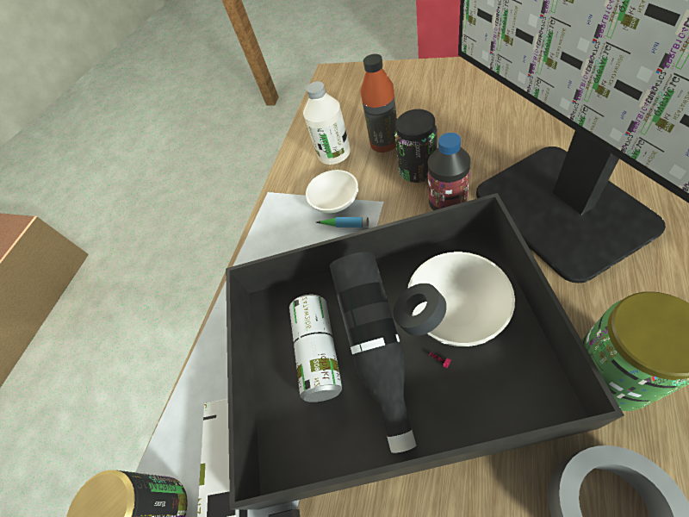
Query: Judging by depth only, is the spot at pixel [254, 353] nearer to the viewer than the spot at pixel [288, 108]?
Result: yes
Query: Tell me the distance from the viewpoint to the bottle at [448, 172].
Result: 55.6 cm
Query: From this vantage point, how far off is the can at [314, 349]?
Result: 49.4 cm
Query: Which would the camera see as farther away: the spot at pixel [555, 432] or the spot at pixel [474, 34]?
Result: the spot at pixel [474, 34]
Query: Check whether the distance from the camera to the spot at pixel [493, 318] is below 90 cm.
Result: yes
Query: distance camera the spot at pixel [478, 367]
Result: 49.3 cm
